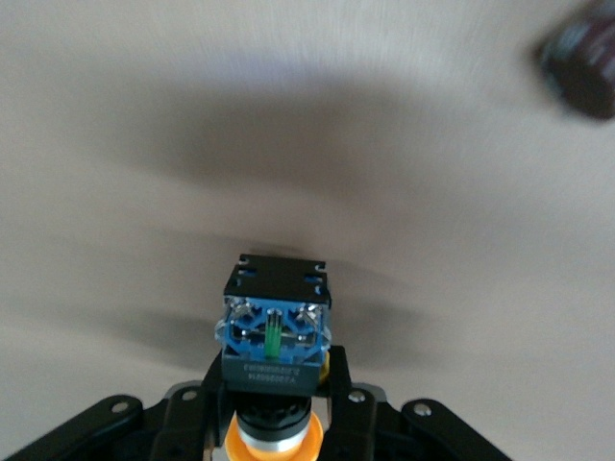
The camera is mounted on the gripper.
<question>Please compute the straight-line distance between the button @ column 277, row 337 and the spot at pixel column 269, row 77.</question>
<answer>8 cm</answer>
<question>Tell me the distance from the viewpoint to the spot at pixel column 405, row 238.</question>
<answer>14 cm</answer>
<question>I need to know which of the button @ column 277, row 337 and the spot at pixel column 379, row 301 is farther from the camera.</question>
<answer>The spot at pixel column 379, row 301</answer>
